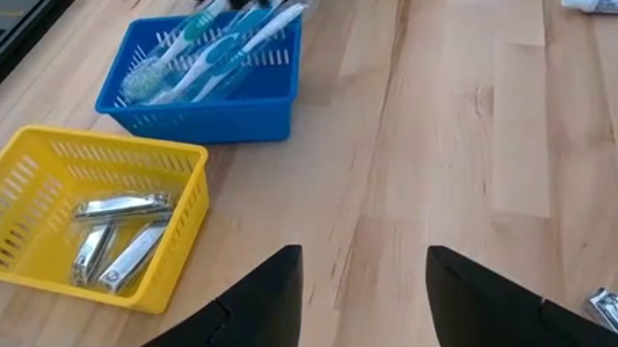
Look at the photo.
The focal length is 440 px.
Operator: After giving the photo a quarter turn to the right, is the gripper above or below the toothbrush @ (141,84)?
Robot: Below.
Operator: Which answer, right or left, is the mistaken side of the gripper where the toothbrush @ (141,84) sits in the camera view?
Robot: Right.
